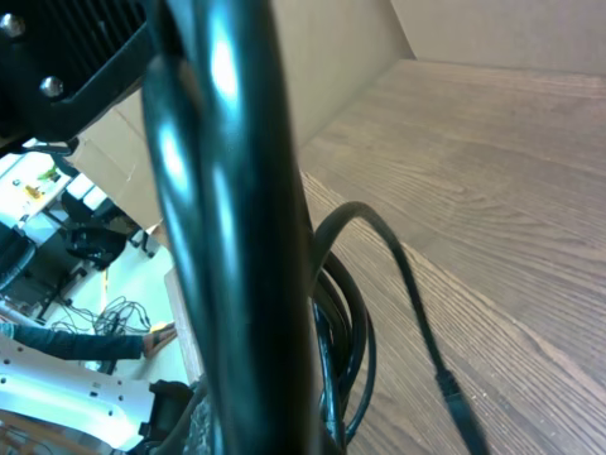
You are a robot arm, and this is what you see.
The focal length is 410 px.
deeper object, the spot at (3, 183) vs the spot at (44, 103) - the spot at (3, 183)
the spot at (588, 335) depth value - 17.0 inches
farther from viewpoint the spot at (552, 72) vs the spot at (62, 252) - the spot at (62, 252)
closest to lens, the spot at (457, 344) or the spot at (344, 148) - the spot at (457, 344)
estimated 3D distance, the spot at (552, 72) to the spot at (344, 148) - 15.4 inches
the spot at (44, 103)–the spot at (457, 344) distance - 19.0 inches
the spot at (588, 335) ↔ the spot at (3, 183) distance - 152.9 inches
